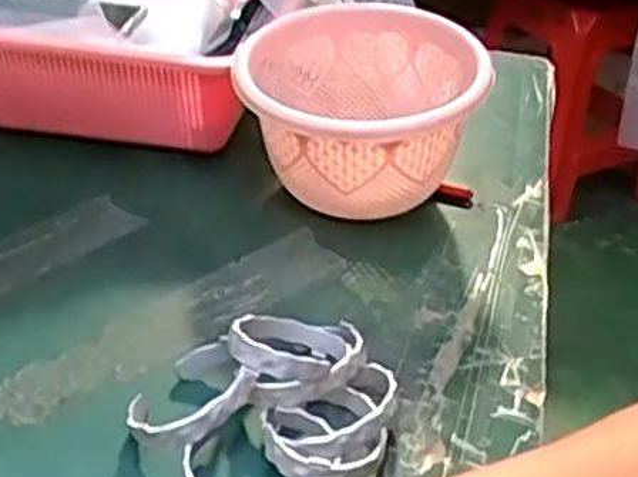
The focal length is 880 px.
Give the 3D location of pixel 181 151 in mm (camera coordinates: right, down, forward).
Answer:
(-91, -58, 587)

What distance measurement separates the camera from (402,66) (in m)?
0.571

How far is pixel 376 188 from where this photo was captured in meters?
0.501

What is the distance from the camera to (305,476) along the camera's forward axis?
13.55 inches

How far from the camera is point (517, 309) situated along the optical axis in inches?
18.44

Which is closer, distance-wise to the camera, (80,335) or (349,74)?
(80,335)

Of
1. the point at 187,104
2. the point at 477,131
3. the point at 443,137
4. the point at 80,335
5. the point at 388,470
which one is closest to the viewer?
the point at 388,470

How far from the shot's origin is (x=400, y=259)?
506 mm

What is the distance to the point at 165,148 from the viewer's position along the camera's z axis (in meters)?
0.588

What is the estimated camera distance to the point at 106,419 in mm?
386

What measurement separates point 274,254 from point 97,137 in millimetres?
173

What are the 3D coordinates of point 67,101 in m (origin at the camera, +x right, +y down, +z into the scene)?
(-0.163, -0.089, 0.577)

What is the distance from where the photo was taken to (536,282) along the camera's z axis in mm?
493

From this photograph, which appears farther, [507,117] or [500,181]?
[507,117]

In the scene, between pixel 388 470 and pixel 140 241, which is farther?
pixel 140 241

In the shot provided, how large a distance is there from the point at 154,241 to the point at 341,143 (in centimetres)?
12.3

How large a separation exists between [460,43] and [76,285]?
262 millimetres

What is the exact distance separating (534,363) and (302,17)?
26.0 cm

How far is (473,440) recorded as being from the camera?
0.389 m

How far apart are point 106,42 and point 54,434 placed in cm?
25.5

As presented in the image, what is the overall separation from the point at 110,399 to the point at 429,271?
0.191m

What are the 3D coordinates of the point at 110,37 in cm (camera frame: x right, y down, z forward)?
(-12.5, -12.1, 53.2)

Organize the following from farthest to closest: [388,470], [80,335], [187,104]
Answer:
[187,104], [80,335], [388,470]
